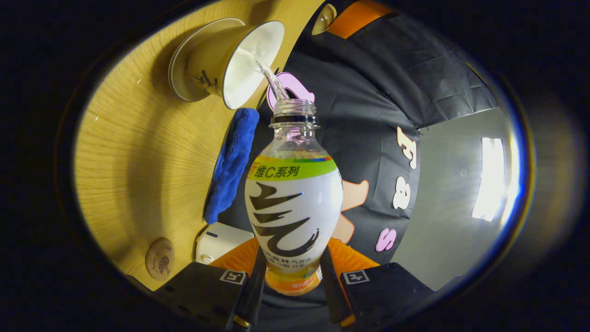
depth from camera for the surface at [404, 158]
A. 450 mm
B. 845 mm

B

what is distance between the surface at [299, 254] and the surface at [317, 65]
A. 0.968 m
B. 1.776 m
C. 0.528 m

A

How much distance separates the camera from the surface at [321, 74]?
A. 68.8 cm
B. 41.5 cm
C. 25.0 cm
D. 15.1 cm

A

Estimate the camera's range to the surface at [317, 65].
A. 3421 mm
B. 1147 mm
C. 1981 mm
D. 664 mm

D

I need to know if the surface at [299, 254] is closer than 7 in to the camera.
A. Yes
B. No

A

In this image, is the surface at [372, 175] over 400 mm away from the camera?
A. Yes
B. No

A

